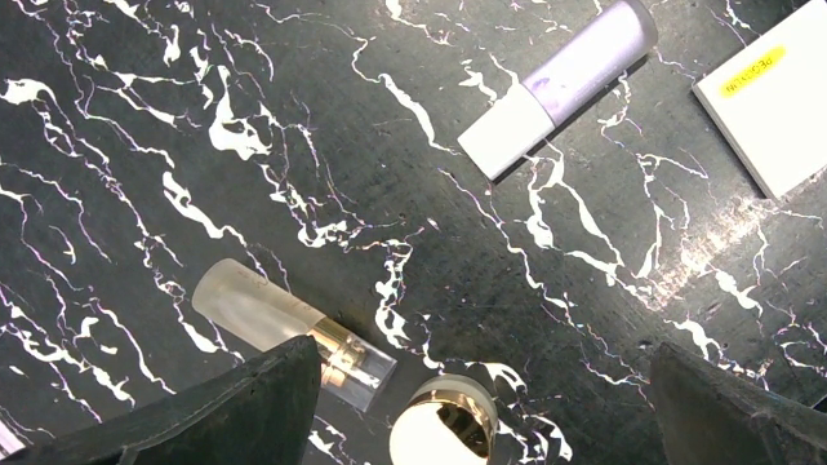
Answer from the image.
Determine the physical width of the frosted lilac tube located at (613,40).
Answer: 2.9 cm
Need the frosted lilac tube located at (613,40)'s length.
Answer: 11.6 cm
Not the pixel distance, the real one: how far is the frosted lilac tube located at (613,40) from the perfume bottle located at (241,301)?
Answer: 24.7 cm
